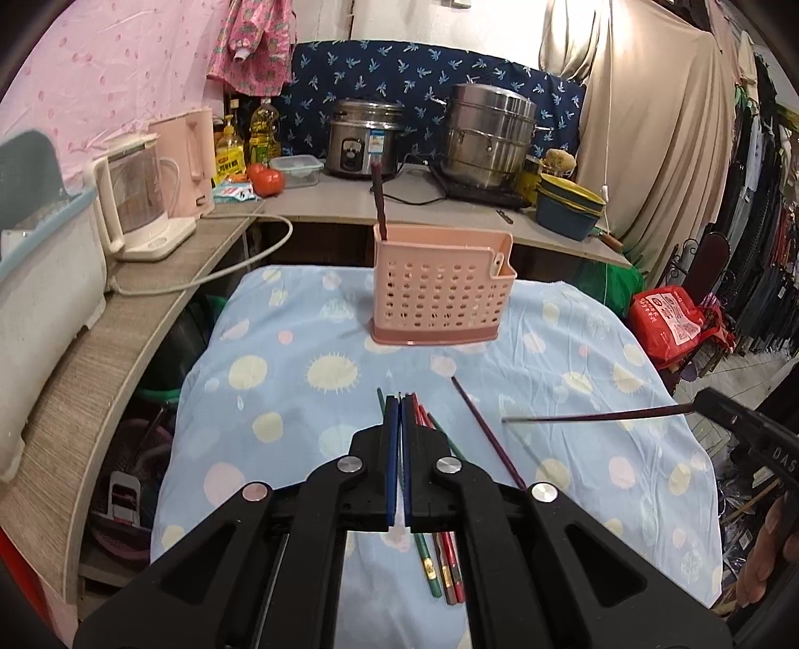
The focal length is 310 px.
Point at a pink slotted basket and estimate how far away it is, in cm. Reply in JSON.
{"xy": [442, 295], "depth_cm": 37.5}
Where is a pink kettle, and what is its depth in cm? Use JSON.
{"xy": [193, 158], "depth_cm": 44.6}
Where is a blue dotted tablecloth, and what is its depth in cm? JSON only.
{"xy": [300, 400], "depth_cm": 32.5}
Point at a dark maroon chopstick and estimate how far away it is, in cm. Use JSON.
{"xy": [595, 415], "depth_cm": 33.7}
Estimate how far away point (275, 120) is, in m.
0.787
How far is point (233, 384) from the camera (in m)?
0.328
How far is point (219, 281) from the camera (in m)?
0.694
